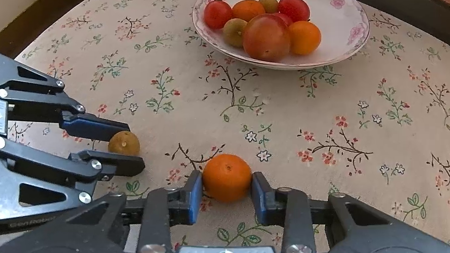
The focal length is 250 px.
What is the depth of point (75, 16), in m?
0.324
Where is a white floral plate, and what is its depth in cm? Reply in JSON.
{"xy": [340, 18], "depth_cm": 23.9}
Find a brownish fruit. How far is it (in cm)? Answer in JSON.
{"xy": [124, 143], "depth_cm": 17.1}
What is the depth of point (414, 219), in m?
0.133
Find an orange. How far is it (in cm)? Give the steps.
Pixel: (227, 177)
Opposite edges: (221, 201), (231, 154)
Size in pixels = √((231 - 221)² + (201 - 154)²) = 48 px
Actual size ≈ 2.8 cm
Distance = focal length · actual size / size in pixels = 250 · 2.8 / 48 = 14.6 cm
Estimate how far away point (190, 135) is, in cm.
19.5
